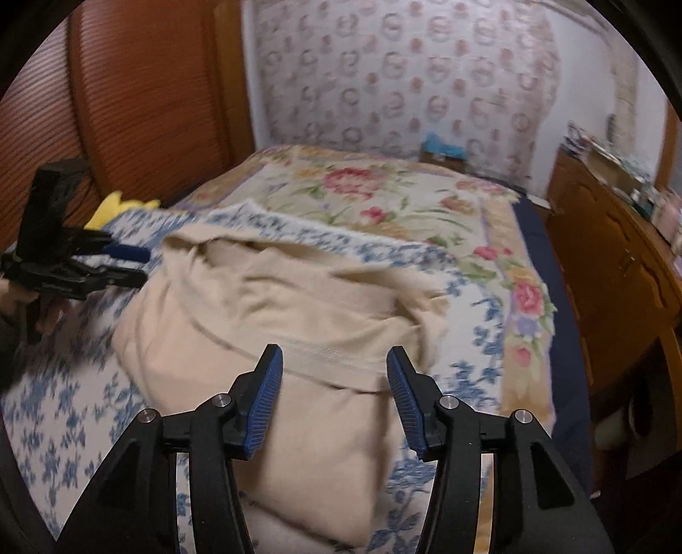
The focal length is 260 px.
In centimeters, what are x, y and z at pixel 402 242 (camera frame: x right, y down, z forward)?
(19.4, -11.4, 71.7)

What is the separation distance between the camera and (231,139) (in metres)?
1.185

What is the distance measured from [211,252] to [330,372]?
0.149 metres

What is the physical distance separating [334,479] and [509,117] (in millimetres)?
2018

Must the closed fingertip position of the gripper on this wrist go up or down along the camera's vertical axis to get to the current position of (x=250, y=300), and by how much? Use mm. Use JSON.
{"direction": "up", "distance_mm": 24}

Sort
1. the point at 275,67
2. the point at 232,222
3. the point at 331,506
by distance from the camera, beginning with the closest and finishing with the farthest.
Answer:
the point at 331,506
the point at 232,222
the point at 275,67

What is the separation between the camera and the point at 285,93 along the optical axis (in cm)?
167.5

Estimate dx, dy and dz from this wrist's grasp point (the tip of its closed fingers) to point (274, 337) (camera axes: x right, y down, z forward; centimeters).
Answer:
(-3.7, -0.3, 2.7)

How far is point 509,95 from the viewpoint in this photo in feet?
3.614

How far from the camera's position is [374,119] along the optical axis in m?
1.636

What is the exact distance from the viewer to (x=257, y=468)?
0.327 feet

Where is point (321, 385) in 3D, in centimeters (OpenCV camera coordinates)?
(-0.7, 5.6, 13.4)

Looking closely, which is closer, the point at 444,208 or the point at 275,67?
the point at 444,208

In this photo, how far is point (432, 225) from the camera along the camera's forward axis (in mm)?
794

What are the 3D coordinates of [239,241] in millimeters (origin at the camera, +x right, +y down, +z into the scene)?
(-81, -35, 215)

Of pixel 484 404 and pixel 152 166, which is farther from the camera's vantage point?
pixel 152 166

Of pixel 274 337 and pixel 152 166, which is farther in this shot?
pixel 152 166

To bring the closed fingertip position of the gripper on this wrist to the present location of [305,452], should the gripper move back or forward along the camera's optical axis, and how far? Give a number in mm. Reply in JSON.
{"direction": "back", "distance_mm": 22}

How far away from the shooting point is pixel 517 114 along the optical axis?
1.161 meters

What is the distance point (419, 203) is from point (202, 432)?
975 millimetres

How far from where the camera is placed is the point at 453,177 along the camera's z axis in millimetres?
1086

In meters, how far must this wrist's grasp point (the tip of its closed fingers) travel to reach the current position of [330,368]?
0.016

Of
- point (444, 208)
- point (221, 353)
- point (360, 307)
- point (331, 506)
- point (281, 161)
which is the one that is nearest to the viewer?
point (331, 506)

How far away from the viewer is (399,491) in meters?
0.121

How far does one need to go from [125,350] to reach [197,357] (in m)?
0.085

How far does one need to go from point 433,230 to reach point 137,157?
1123 mm
